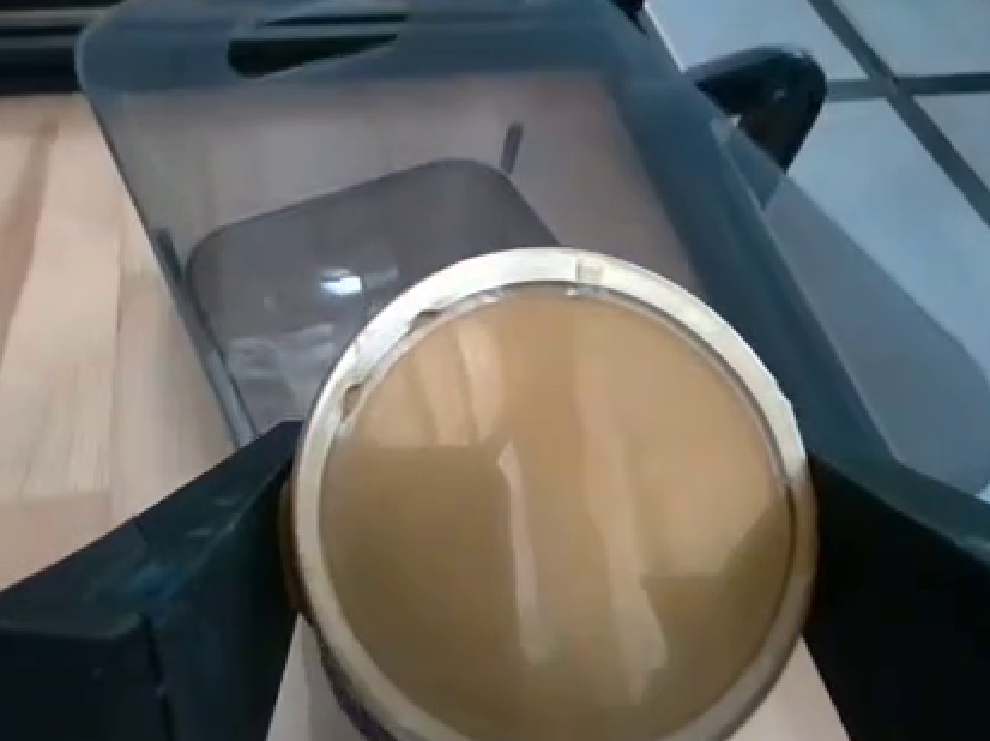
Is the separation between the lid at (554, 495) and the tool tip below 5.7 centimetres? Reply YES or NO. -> YES
